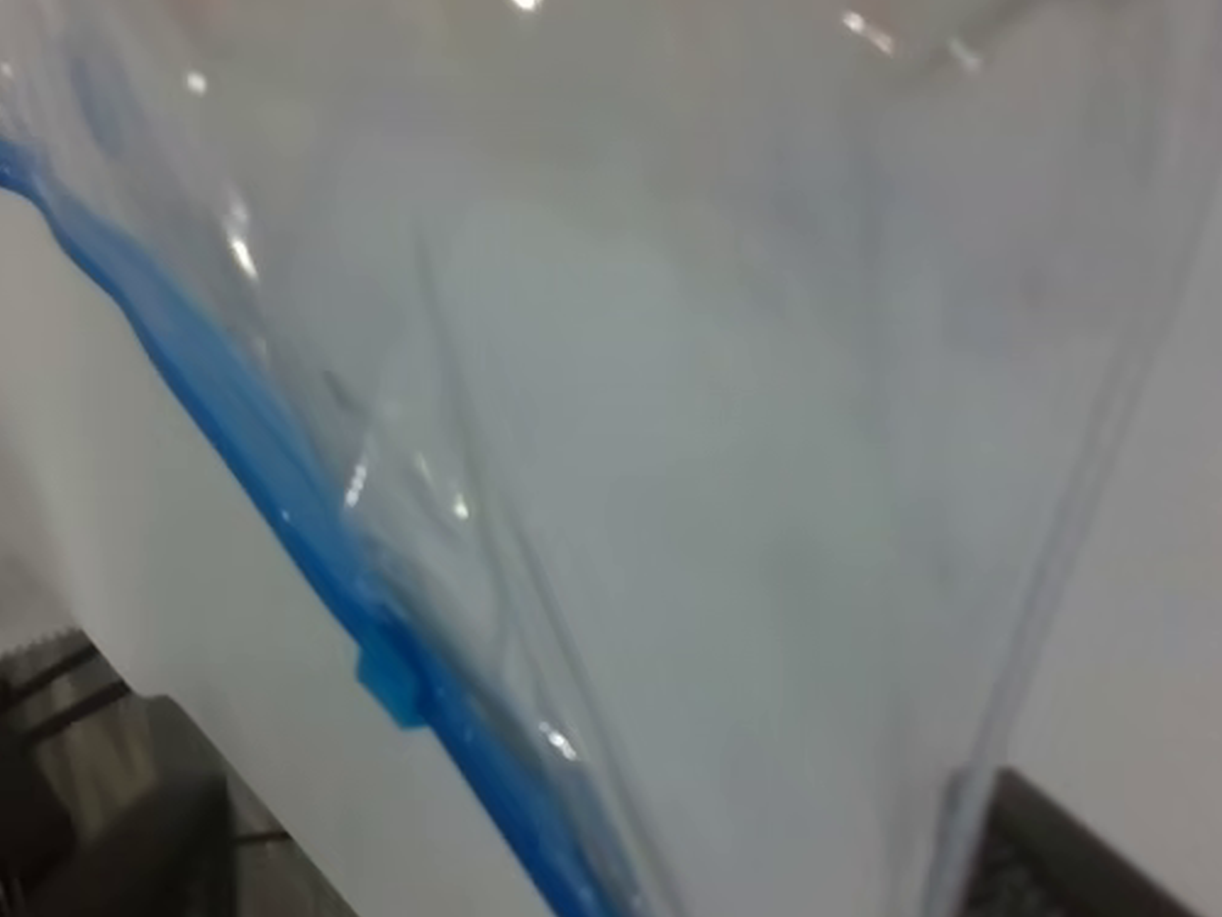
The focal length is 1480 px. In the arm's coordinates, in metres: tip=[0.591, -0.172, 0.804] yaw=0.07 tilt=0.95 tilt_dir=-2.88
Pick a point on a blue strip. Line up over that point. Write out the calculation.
Blue strip: at (91, 245)
Spot straight below the gripper: (1126, 551)
Offset right in the picture ~ -0.311 m
Offset up in the picture ~ -0.072 m, after correcting for the viewing angle (in raw pixels, the point is above the landing spot)
Picture right, in the arm's axes = (cos(yaw), sin(yaw)) = (cos(0.07), sin(0.07)) = (0.998, 0.070)
Picture up, in the arm's axes = (-sin(yaw), cos(yaw)) = (-0.070, 0.998)
Move = offset right * picture right + offset up * picture up = -0.311 * (0.998, 0.070) + (-0.072) * (-0.070, 0.998) = (-0.305, -0.094) m
Goal = tip + move = (0.591, -0.172) + (-0.305, -0.094) = (0.286, -0.266) m
Distance to move = sqrt((-0.305)**2 + (-0.094)**2) = 0.319 m
Lined up before the move (within 0.02 m)? 0.319 >= 0.02, so no
